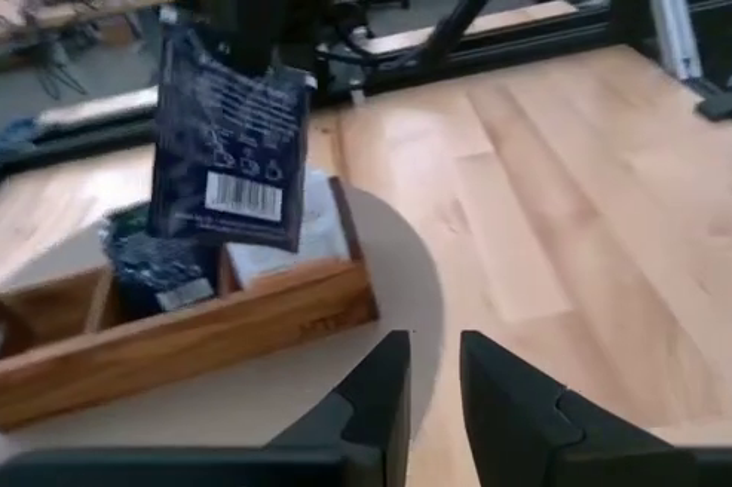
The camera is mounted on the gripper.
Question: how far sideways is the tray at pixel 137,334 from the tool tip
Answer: left by 15.0 cm

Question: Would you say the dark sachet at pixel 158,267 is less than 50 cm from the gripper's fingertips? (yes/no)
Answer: yes

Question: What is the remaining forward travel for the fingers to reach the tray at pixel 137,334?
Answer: 13.7 cm

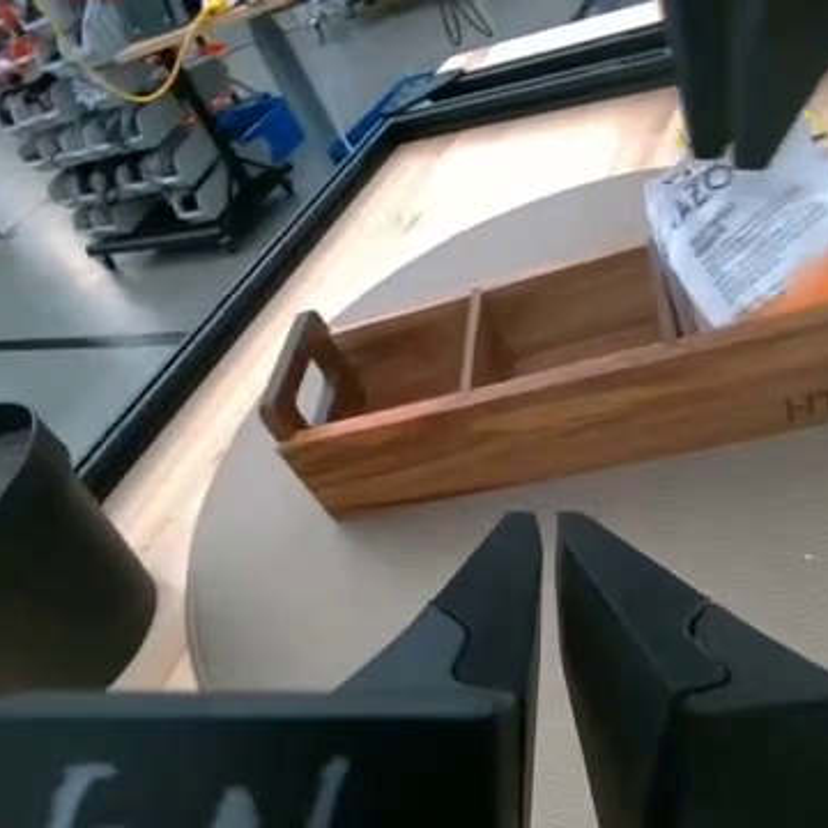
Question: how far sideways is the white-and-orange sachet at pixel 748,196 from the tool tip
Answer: right by 7.8 cm

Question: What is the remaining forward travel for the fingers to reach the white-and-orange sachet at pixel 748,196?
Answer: 16.0 cm

